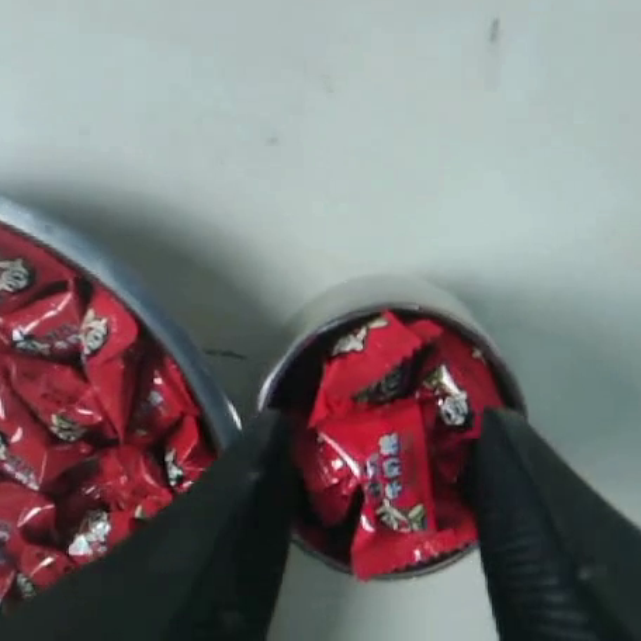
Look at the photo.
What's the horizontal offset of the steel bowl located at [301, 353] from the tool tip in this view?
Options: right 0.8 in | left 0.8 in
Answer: left 0.8 in
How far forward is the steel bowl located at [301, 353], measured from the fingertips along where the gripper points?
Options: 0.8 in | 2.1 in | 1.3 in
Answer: 2.1 in
